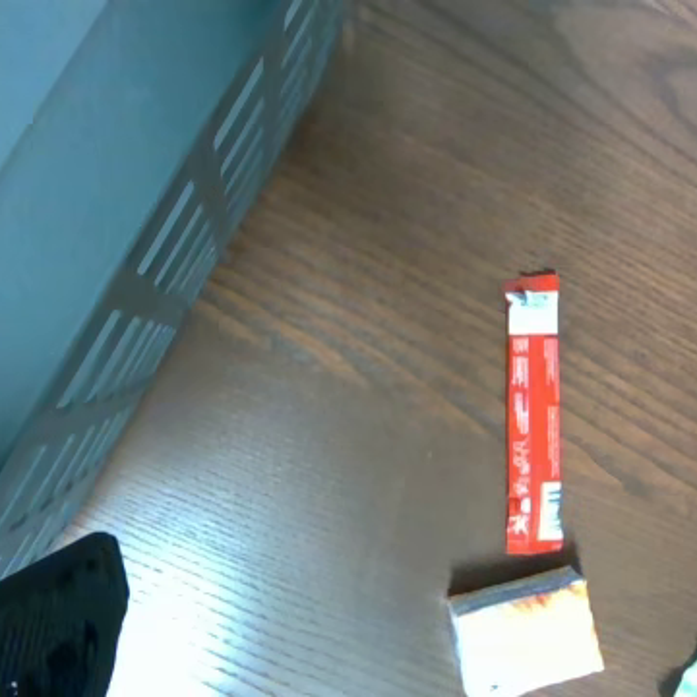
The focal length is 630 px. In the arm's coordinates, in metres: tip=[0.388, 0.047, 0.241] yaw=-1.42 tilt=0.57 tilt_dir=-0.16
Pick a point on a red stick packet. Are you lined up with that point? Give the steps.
Red stick packet: at (535, 531)
Going straight down, the gripper lands at: (316, 447)
Error right in the picture ≈ 0.122 m
Error up in the picture ≈ -0.046 m
Picture right, in the arm's axes = (cos(yaw), sin(yaw)) = (cos(-1.42), sin(-1.42)) = (0.150, -0.989)
Picture up, in the arm's axes = (-sin(yaw), cos(yaw)) = (0.989, 0.150)
Move = error right × picture right + error up × picture up = 0.122 × (0.150, -0.989) + (-0.046) × (0.989, 0.150) = (-0.027, -0.128) m
Goal = tip + move = (0.388, 0.047) + (-0.027, -0.128) = (0.361, -0.081) m
Length of the move = √((-0.027)² + (-0.128)²) = 0.131 m
Lined up (within 0.02 m)? 0.131 ≥ 0.02, so no
